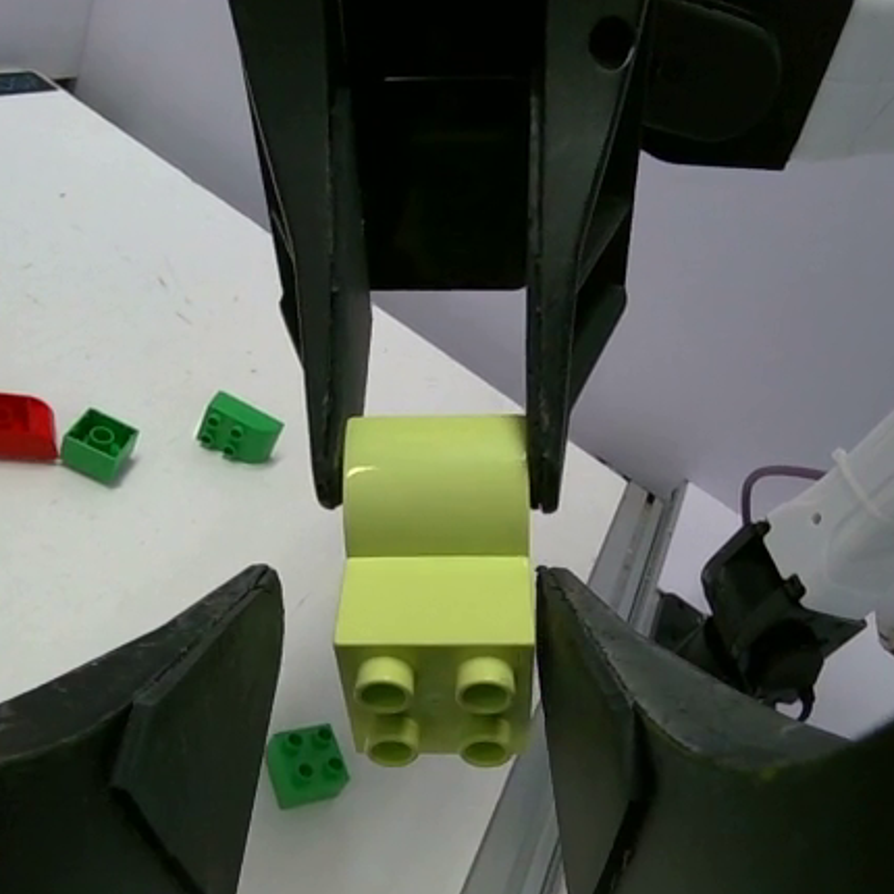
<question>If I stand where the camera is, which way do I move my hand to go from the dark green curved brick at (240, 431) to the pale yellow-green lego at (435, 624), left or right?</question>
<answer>right</answer>
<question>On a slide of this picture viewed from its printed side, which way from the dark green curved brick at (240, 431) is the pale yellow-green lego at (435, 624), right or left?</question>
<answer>right</answer>
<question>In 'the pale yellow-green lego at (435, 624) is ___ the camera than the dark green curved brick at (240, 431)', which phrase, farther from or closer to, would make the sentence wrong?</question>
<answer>farther from</answer>
